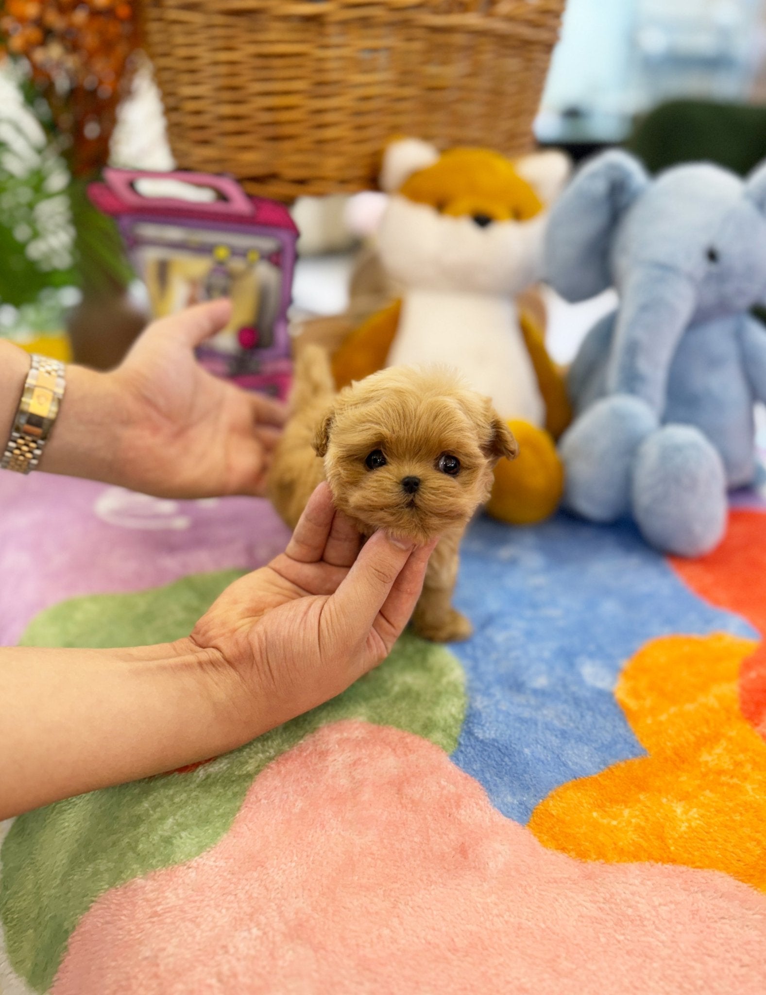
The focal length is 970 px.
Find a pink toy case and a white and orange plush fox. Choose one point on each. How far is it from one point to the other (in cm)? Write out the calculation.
Pink toy case: at (211, 263), depth: about 84.5 cm
White and orange plush fox: at (470, 298), depth: about 81.8 cm
Offset across the image: about 22.6 cm
Depth offset = 84.5 - 81.8 = 2.7 cm
Total distance = sqrt(offset across the image^2 + depth offset^2) = sqrt(22.6^2 + 2.7^2) = 22.8 cm
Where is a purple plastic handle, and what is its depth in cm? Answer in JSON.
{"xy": [195, 179], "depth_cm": 79.2}
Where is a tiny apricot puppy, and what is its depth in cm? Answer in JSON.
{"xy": [395, 465], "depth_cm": 52.8}
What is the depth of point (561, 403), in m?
0.849
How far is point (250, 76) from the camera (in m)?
0.768
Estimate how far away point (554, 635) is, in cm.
65.2
